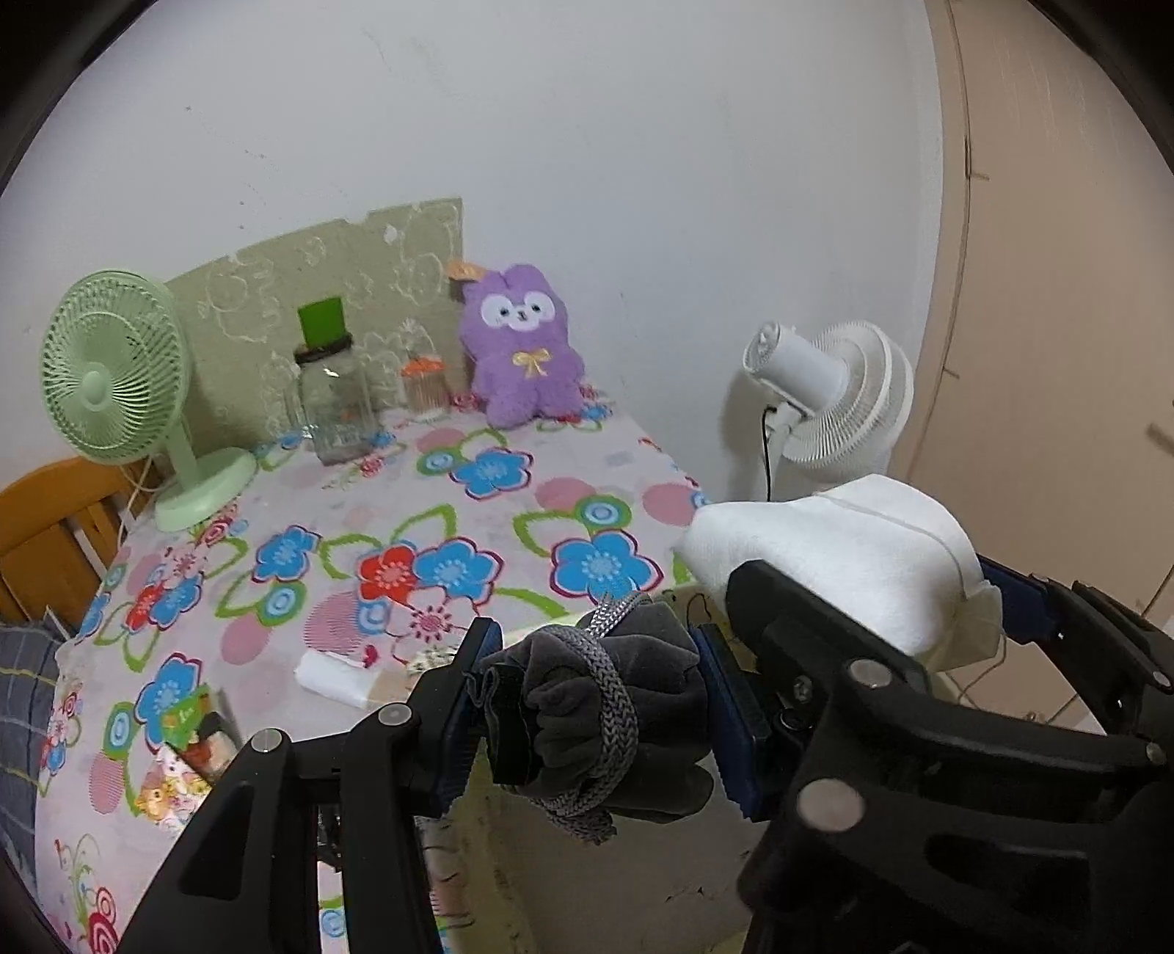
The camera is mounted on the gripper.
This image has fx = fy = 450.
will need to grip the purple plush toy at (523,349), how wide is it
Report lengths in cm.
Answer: 12.7
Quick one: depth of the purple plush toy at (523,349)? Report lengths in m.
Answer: 0.503
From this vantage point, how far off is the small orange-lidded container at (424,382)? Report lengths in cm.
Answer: 52.1
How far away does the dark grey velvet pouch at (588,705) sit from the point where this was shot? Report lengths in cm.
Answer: 8.0
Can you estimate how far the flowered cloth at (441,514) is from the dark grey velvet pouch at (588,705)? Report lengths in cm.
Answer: 34.3
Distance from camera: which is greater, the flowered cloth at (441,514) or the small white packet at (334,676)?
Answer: flowered cloth
